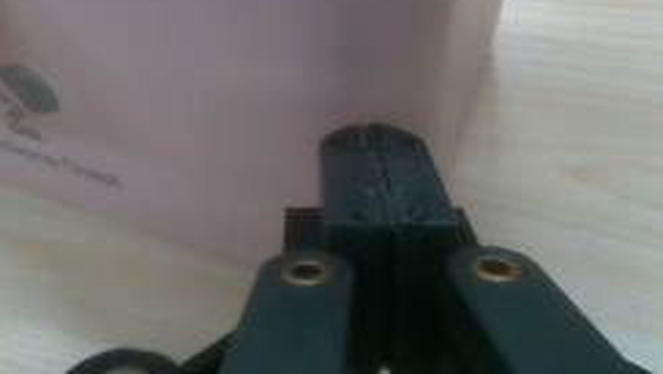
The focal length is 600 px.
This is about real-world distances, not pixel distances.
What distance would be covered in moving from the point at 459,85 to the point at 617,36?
4.92 inches

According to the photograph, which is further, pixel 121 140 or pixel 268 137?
pixel 121 140

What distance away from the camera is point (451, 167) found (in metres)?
0.199

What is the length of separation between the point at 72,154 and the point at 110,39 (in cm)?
6.1

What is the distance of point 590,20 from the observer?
24.2 centimetres

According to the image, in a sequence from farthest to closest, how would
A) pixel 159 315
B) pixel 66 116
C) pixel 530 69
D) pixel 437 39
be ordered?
pixel 530 69
pixel 159 315
pixel 66 116
pixel 437 39

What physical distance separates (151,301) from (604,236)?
0.451 feet

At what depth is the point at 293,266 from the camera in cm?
7.3

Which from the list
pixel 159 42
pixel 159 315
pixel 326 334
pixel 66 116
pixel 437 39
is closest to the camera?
pixel 326 334

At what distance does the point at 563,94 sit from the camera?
0.718 ft

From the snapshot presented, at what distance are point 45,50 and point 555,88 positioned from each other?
0.570 ft

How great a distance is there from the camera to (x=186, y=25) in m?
0.108

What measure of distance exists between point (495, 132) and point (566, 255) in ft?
0.168

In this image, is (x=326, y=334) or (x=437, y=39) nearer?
(x=326, y=334)

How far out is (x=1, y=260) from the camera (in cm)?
19.3

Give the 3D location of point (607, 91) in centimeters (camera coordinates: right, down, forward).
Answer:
(10.1, -3.5, 21.7)

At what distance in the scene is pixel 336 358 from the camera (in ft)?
0.189

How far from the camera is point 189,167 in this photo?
0.477ft

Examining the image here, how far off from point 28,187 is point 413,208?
17.1 cm

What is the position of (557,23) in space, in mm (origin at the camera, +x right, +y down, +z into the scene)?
(94, -68, 243)

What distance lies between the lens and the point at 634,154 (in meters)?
0.200

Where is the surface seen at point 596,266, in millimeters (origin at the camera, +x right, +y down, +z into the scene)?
(77, 23, 176)

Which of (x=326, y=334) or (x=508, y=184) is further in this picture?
(x=508, y=184)
